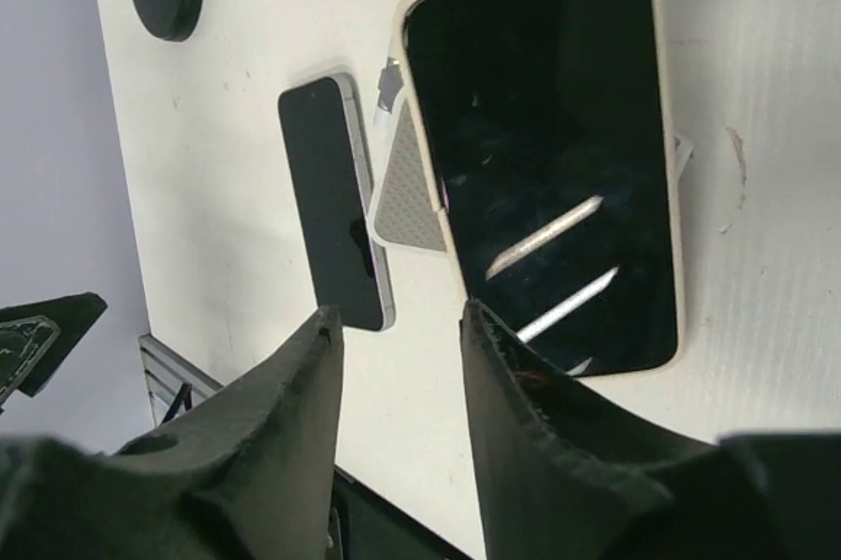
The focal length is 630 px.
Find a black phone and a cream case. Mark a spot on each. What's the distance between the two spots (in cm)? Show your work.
Black phone: pixel (336, 203), depth ≈ 36.4 cm
Cream case: pixel (548, 160), depth ≈ 18.2 cm
Offset across the image ≈ 8.3 cm
Depth offset = 36.4 − 18.2 = 18.2 cm
Straight-line distance = √(offset across the image² + depth offset²) = √(8.3² + 18.2²) = 20.0 cm
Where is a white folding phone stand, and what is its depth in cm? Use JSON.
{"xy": [408, 186], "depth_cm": 20.7}
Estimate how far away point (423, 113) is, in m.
0.177
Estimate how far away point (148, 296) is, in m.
0.686
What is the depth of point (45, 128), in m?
0.649
